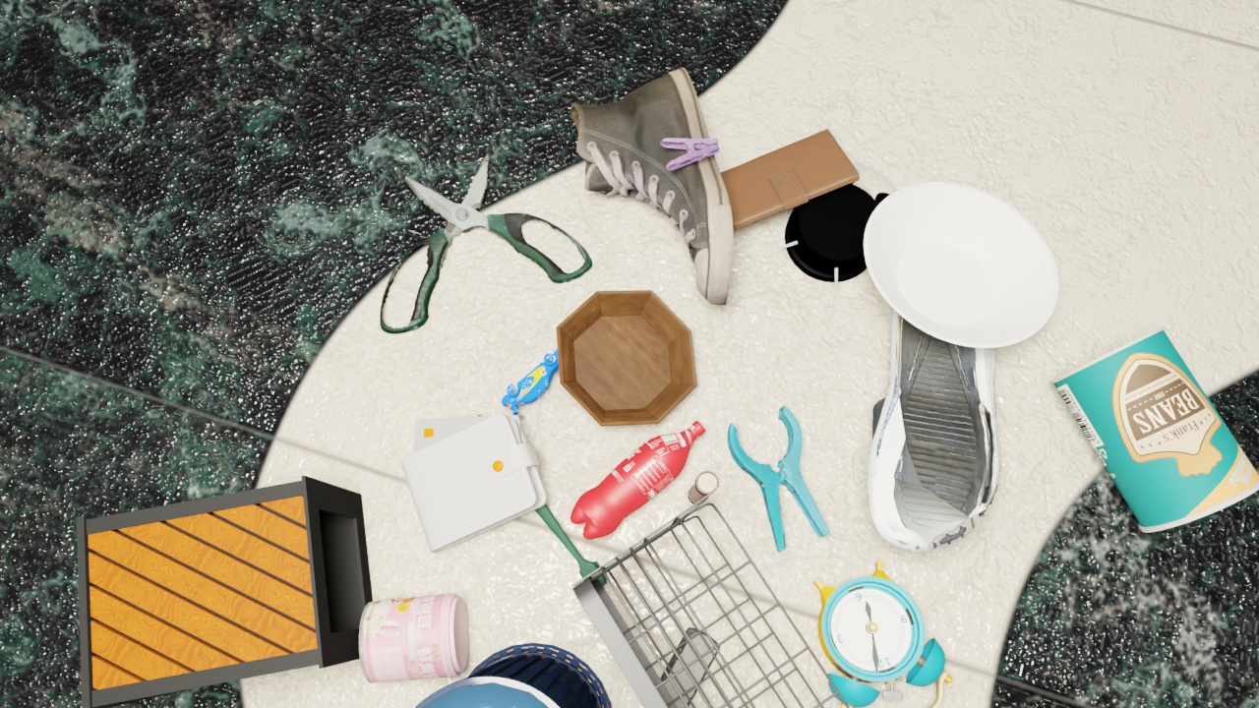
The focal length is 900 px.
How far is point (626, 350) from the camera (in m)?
0.800
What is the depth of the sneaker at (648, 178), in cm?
82.9
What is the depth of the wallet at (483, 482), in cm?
78.9
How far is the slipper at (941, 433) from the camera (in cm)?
79.1
